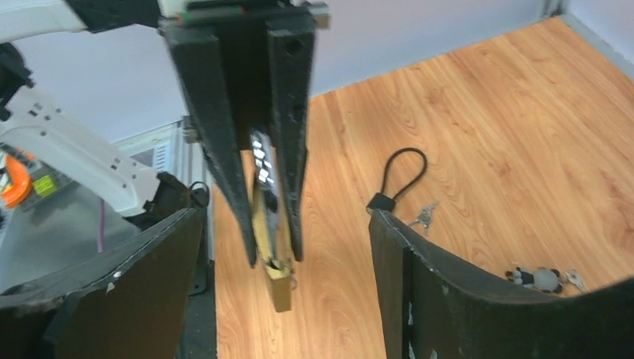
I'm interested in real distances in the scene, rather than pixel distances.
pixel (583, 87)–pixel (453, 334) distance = 71.4 centimetres
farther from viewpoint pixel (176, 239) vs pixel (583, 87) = Pixel (583, 87)
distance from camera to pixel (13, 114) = 37.0 centimetres
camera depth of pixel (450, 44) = 80.3 centimetres
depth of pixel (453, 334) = 6.6 centimetres
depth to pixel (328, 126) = 71.5 centimetres
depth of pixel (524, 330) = 4.9 centimetres
